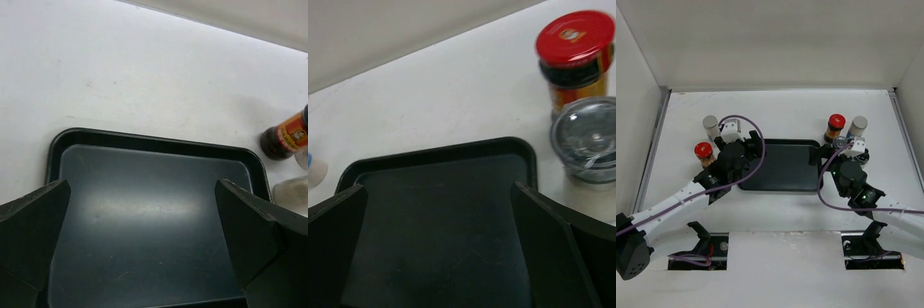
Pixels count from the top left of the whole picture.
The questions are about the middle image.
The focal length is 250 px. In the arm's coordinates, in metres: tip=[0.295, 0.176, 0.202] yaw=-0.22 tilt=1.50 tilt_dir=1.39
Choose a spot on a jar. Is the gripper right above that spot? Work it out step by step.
Jar: pixel (598, 154)
Going straight down, the gripper lands at: (518, 256)
Error right in the picture ≈ 0.093 m
Error up in the picture ≈ 0.027 m
Picture right, in the arm's axes = (cos(yaw), sin(yaw)) = (cos(-0.22), sin(-0.22)) = (0.976, -0.218)
Picture up, in the arm's axes = (-sin(yaw), cos(yaw)) = (0.218, 0.976)
Move = error right × picture right + error up × picture up = 0.093 × (0.976, -0.218) + 0.027 × (0.218, 0.976) = (0.097, 0.006) m
Goal = tip + move = (0.295, 0.176) + (0.097, 0.006) = (0.392, 0.182) m
Distance to move = √(0.097² + 0.006²) = 0.097 m
Lined up (within 0.02 m)? 0.097 ≥ 0.02, so no
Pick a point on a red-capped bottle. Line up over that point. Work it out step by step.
Red-capped bottle: pixel (575, 54)
Going straight down, the gripper lands at: (518, 256)
Error right in the picture ≈ 0.107 m
Error up in the picture ≈ 0.123 m
Picture right, in the arm's axes = (cos(yaw), sin(yaw)) = (cos(-0.22), sin(-0.22)) = (0.976, -0.218)
Picture up, in the arm's axes = (-sin(yaw), cos(yaw)) = (0.218, 0.976)
Move = error right × picture right + error up × picture up = 0.107 × (0.976, -0.218) + 0.123 × (0.218, 0.976) = (0.131, 0.097) m
Goal = tip + move = (0.295, 0.176) + (0.131, 0.097) = (0.426, 0.273) m
Distance to move = √(0.131² + 0.097²) = 0.163 m
Lined up before the move (within 0.02 m)? 0.163 ≥ 0.02, so no
